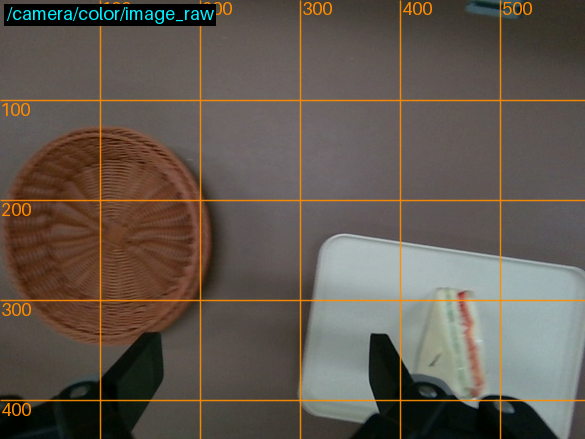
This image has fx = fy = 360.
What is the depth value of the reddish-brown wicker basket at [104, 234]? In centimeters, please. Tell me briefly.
51.2 centimeters or so.
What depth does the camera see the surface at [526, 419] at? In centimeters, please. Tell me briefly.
Approximately 9.1 centimeters.
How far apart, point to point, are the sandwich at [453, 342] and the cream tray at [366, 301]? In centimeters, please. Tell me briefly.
12.3 centimeters or so.
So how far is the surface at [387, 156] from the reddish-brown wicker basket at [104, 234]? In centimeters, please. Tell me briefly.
Straight line: 42.1 centimeters.
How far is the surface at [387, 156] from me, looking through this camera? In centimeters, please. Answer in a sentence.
I'd say 50.0 centimeters.
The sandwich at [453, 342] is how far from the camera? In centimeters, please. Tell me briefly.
About 45.4 centimeters.
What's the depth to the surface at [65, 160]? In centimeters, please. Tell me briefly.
Estimated at 49.0 centimeters.
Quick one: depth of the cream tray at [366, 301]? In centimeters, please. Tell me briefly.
Around 50.6 centimeters.
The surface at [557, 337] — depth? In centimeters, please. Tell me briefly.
About 49.3 centimeters.
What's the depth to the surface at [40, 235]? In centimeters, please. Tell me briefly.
51.0 centimeters, roughly.
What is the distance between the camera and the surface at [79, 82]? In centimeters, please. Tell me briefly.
Maybe 52.2 centimeters.
